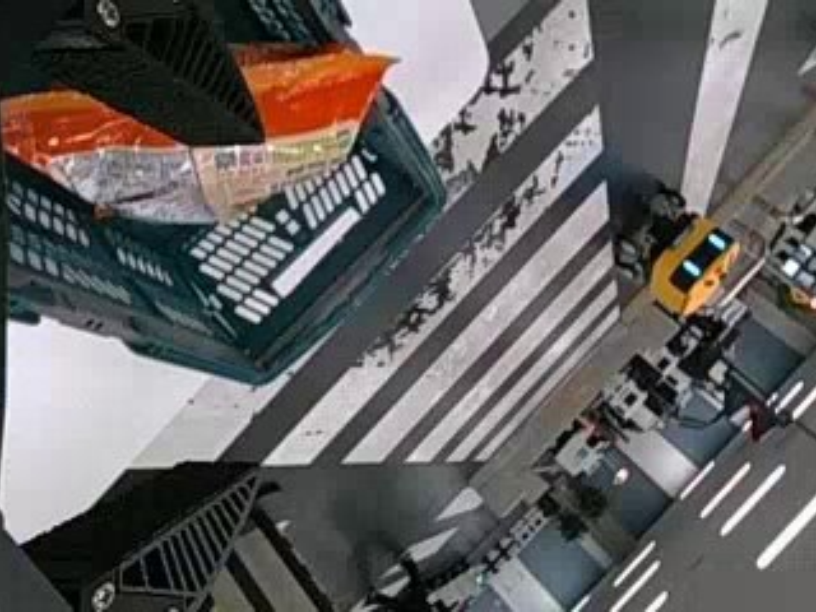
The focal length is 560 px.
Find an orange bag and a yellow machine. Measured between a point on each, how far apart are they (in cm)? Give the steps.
Orange bag: pixel (164, 182), depth: about 26.3 cm
Yellow machine: pixel (692, 263), depth: about 395.7 cm
Offset in the image plane: about 175.8 cm
Depth offset = 395.7 - 26.3 = 369.4 cm
Total distance = sqrt(offset in the image plane^2 + depth offset^2) = sqrt(175.8^2 + 369.4^2) = 409.1 cm
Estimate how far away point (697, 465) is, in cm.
1441.2
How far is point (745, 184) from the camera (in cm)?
622.5
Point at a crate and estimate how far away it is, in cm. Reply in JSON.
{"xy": [220, 299], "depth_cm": 43.4}
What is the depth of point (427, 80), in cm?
55.4
